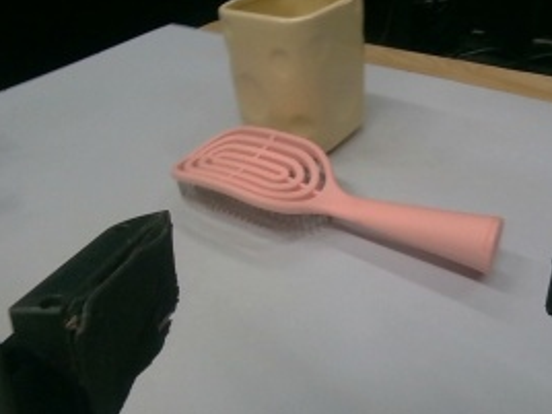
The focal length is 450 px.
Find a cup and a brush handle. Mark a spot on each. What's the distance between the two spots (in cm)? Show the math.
Cup: pixel (291, 23), depth ≈ 27.9 cm
Brush handle: pixel (454, 235), depth ≈ 23.6 cm
Gap in the image plane ≈ 15.7 cm
Depth gap = 27.9 - 23.6 = 4.3 cm
Total distance = √(gap in the image plane² + depth gap²) = √(15.7² + 4.3²) = 16.3 cm
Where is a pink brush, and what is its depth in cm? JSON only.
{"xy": [258, 165], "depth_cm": 30.2}
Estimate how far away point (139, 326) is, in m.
0.076
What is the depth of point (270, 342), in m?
0.230
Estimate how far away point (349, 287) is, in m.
0.253
